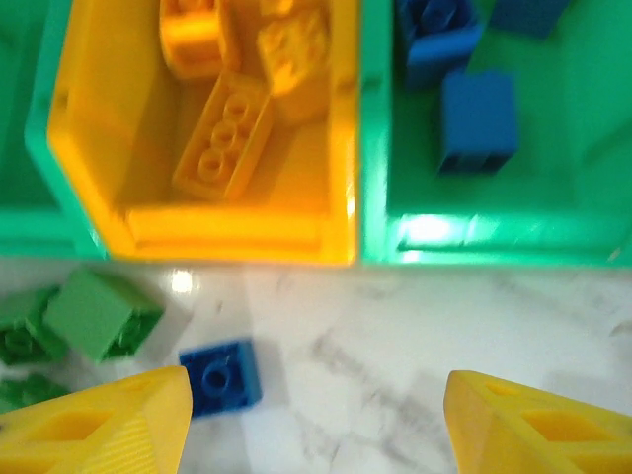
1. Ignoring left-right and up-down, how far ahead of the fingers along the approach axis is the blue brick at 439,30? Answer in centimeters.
13.2 cm along the approach axis.
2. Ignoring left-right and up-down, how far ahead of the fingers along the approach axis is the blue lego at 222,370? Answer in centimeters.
7.0 cm along the approach axis.
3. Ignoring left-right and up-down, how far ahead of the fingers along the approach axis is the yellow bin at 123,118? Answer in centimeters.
11.3 cm along the approach axis.
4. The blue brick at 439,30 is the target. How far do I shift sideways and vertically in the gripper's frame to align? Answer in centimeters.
It's 5.5 cm right and 8.6 cm up in the gripper's frame.
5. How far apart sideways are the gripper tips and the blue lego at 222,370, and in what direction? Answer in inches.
It comes to 1.8 in left.
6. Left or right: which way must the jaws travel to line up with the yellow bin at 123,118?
Pretty sure it's left.
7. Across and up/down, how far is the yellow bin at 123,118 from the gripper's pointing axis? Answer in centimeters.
Go 9.0 cm left and 4.8 cm up.
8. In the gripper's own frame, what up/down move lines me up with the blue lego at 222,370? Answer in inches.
For the arm to point straight at the blue lego at 222,370, its up/down shift in gripper coordinates is 2.4 in down.
